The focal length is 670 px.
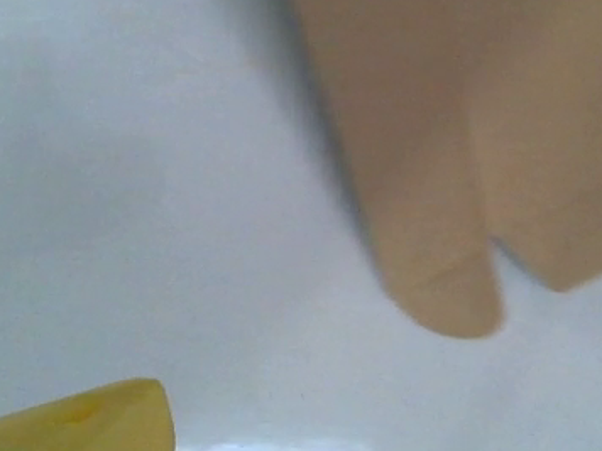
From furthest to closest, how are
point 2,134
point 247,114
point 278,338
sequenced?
point 278,338 → point 247,114 → point 2,134

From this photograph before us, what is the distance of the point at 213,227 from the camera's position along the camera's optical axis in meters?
0.240

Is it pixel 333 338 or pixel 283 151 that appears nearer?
pixel 283 151

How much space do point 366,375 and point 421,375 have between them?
28 mm

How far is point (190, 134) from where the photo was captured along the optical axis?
23.0cm

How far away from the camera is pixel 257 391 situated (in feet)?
0.849

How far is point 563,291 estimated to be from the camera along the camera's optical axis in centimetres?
31.0

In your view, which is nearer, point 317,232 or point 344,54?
point 344,54

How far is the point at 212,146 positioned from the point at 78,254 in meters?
0.055

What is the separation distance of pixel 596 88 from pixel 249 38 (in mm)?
139

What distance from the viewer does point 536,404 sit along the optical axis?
1.048 feet

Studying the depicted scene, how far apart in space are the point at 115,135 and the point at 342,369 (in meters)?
0.125

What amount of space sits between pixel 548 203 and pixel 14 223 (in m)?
0.201

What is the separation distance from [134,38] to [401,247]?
0.123 meters

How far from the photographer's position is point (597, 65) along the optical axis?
247 mm

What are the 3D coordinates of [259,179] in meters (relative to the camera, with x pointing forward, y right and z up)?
(0.242, -0.014, 0.017)

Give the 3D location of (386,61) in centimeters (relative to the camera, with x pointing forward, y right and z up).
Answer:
(22.8, 3.0, 5.8)

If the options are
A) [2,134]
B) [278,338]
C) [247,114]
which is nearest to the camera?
[2,134]

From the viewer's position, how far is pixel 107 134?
0.220 metres

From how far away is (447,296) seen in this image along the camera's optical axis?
0.280m

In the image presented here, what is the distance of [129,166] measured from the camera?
0.737 ft

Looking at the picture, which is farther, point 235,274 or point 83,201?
point 235,274

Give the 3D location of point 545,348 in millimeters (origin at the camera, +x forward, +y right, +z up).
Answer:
(315, 118, -60)
